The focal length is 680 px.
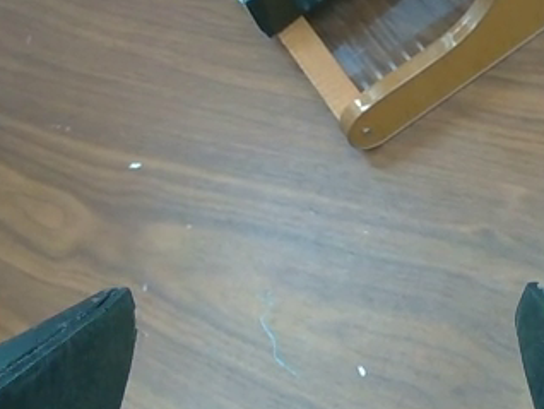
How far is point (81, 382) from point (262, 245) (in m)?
0.28

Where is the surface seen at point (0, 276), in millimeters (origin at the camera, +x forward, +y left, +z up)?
(479, 186, -50)

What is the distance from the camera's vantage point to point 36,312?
17.94 inches

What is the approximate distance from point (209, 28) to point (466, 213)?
0.23 m

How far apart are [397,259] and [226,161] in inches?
5.24

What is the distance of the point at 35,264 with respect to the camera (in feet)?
1.54

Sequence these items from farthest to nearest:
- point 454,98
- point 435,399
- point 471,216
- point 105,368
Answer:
1. point 454,98
2. point 471,216
3. point 435,399
4. point 105,368

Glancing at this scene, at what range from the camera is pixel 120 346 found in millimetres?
143

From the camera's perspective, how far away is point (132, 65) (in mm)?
501

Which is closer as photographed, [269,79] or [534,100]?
[534,100]

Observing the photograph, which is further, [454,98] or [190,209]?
[190,209]

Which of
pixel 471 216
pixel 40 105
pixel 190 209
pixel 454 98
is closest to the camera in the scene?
pixel 471 216

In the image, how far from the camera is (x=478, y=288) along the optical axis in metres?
0.34

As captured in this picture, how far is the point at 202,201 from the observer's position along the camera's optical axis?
433 mm

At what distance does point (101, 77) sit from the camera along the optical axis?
51.0cm

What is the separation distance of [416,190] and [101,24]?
292mm

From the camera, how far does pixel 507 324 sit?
330 mm

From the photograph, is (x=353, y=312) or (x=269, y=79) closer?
(x=353, y=312)

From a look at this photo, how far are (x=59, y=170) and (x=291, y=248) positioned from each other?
19.7 cm

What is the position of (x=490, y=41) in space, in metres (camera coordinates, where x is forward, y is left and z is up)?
(0.364, -0.120, 0.090)

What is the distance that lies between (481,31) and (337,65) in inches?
3.40

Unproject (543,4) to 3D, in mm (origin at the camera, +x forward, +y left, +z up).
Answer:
(359, -149, 110)

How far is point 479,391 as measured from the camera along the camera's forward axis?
0.33 metres
